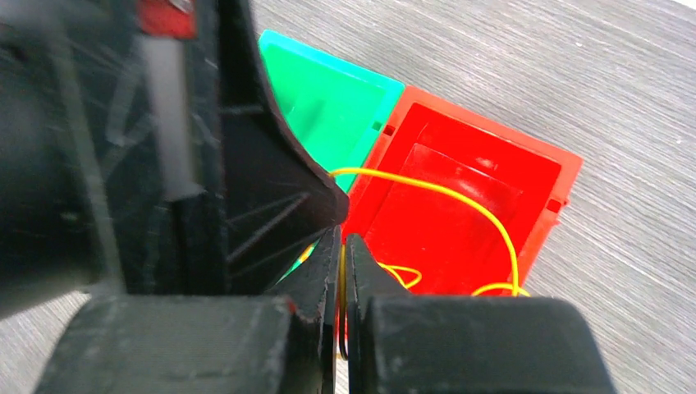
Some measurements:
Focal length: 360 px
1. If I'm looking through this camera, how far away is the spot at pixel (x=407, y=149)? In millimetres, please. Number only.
290
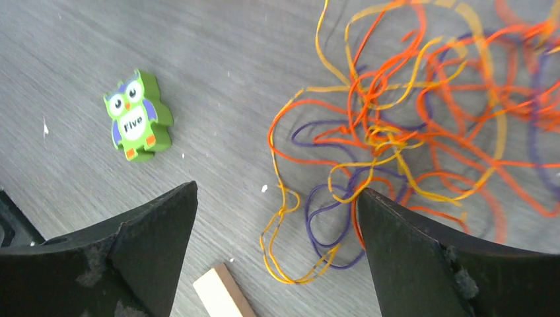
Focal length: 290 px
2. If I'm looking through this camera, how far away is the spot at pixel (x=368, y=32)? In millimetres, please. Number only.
189
